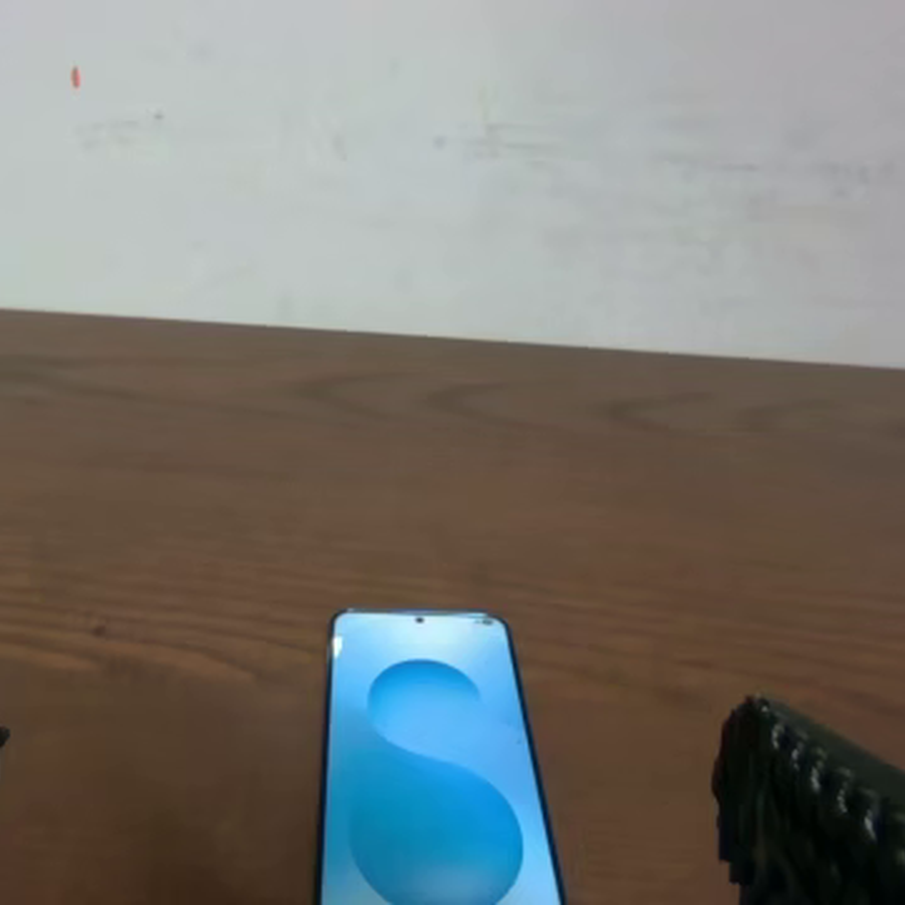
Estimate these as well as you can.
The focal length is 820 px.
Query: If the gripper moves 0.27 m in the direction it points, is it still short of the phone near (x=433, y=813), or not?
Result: No.
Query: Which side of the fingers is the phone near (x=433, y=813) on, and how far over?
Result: 0.026 m right, approximately.
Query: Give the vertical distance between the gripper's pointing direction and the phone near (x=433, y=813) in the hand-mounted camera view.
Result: Offset is 0.150 m down.
